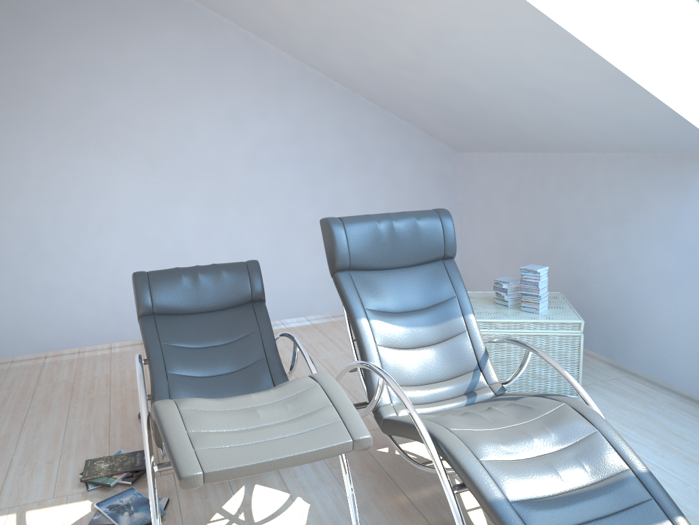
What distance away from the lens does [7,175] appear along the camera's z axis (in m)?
4.64

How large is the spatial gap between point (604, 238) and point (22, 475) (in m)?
3.91

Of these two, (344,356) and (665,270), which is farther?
(344,356)

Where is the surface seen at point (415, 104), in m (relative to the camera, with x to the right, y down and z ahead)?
(0.55, -1.32, 5.05)

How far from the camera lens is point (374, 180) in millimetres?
5732

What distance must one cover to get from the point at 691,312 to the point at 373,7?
2.65 meters

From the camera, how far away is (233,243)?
5.35 m

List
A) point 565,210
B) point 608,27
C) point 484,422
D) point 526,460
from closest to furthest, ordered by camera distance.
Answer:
point 526,460, point 484,422, point 608,27, point 565,210

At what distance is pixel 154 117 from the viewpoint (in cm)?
495

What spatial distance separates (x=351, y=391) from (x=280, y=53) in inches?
117

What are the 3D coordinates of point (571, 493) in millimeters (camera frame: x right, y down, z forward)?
(769, 800, 2102)

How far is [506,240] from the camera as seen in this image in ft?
17.7

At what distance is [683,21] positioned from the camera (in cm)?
307

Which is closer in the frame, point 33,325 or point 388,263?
point 388,263

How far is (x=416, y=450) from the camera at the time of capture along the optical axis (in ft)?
10.7

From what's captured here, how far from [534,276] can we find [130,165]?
3.28 m

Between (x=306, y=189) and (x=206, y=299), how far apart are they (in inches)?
87.9

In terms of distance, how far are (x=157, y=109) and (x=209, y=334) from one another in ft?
7.94

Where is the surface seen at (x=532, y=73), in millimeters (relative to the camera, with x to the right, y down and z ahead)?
(1047, -1078, 3458)

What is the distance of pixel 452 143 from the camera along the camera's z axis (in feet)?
19.0

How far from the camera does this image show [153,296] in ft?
11.1

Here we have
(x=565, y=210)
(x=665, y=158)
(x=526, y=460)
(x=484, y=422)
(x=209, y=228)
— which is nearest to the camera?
(x=526, y=460)

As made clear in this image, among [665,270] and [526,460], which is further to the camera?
[665,270]
